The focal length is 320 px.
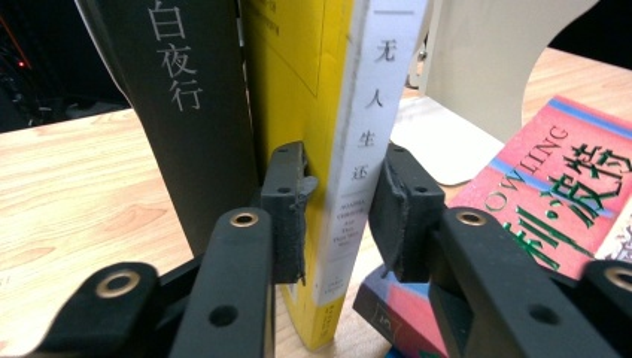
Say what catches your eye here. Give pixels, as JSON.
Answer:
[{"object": "upright yellow book", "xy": [298, 112]}]

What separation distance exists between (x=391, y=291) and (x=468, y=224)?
0.051 meters

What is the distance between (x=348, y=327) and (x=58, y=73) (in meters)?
1.950

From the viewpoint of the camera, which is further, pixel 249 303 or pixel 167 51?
pixel 167 51

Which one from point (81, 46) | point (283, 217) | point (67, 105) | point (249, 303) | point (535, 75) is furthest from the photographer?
point (67, 105)

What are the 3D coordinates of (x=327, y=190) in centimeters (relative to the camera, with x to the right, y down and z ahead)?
(0.3, 0.3, 8.6)

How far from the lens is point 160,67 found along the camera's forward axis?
0.322ft

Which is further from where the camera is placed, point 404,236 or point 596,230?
point 596,230

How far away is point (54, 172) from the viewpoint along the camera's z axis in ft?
0.838

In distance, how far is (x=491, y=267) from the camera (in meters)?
0.059

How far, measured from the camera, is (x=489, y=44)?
25.9cm

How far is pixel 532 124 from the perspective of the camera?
172 millimetres

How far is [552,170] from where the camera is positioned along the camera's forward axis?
0.153m

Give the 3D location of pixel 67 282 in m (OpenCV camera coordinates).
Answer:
(-0.136, 0.057, 0.176)

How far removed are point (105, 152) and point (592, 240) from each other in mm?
330

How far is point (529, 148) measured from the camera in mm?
163

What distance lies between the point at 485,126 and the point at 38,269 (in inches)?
13.34

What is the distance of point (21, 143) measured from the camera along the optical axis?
0.290 metres
